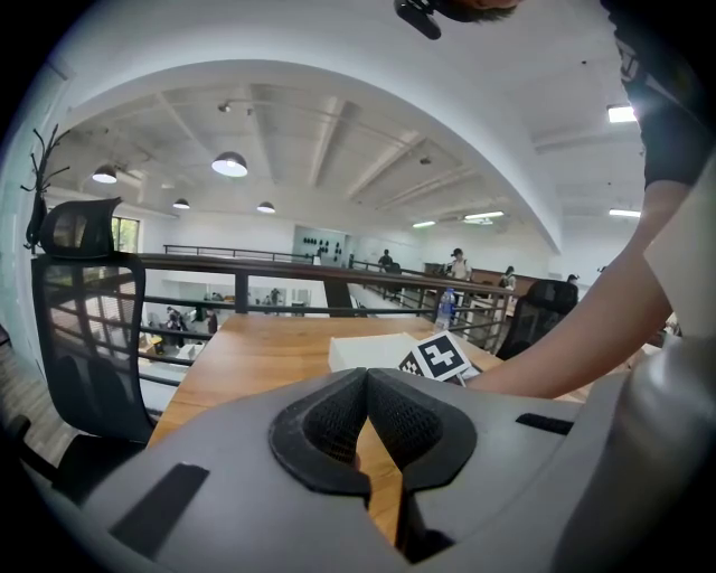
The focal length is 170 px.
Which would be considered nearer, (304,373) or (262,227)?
(304,373)

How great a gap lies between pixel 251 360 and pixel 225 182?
253.64 inches

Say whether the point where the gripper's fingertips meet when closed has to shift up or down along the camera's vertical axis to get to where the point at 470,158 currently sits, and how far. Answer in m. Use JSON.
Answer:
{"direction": "up", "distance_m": 1.217}

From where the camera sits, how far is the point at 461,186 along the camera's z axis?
3.579m

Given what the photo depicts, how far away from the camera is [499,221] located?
4186 mm

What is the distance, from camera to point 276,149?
3.340 metres

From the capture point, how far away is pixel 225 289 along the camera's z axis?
437.7 centimetres

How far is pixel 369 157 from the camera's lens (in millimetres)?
3607

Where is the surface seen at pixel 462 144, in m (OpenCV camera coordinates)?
(0.847, -1.174, 1.046)

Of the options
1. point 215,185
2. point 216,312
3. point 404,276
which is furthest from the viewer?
point 215,185

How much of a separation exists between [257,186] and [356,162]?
323.9 centimetres

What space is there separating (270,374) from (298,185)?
19.833 feet

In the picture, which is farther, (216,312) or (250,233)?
(250,233)

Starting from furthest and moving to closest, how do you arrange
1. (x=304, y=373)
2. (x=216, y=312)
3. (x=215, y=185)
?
(x=215, y=185) > (x=216, y=312) > (x=304, y=373)

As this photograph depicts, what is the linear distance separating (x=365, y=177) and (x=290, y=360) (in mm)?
5115

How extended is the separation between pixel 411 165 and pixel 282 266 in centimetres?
414.4

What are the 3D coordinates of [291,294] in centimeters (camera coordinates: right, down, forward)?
(-223.3, 32.7, 514.4)

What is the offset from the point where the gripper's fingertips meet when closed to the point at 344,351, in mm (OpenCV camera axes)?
(-49, 107, 273)

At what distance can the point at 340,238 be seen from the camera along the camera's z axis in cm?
578.4

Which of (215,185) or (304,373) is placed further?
(215,185)

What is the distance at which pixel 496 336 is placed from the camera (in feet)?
5.817

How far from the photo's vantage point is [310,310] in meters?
0.874

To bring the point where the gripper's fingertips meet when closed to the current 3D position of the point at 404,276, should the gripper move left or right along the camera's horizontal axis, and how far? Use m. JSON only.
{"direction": "right", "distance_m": 0.264}

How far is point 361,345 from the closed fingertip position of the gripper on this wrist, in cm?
33.6

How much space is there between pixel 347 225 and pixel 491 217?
459.3 cm

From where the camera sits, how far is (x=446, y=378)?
0.193 m

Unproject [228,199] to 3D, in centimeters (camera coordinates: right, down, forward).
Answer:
(-428.9, -275.0, 429.2)
